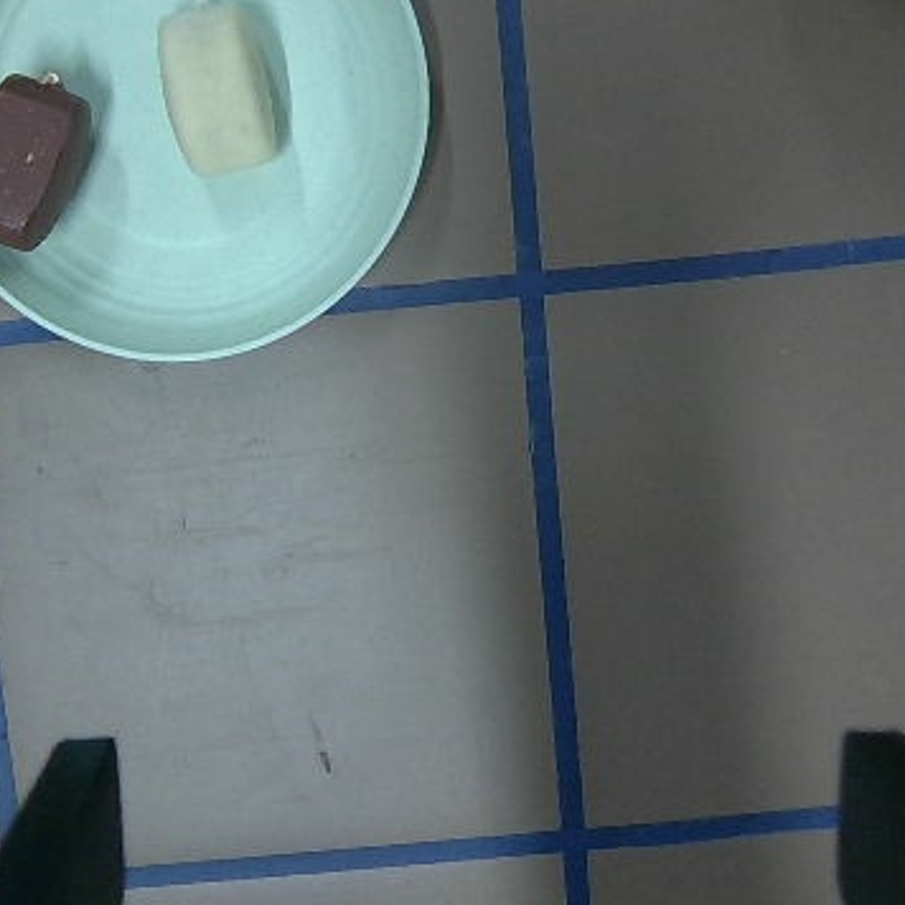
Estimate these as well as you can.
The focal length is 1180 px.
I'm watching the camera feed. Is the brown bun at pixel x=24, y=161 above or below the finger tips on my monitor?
above
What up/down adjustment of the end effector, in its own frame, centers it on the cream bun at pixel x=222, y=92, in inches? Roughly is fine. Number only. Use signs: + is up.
5
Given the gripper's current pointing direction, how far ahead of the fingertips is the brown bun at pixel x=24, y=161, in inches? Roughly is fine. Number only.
11
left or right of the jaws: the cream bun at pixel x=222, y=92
left
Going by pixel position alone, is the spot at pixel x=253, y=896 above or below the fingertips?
below
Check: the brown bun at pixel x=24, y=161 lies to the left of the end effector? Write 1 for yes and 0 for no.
1
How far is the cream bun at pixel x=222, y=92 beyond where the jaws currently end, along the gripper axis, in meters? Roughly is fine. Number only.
0.29
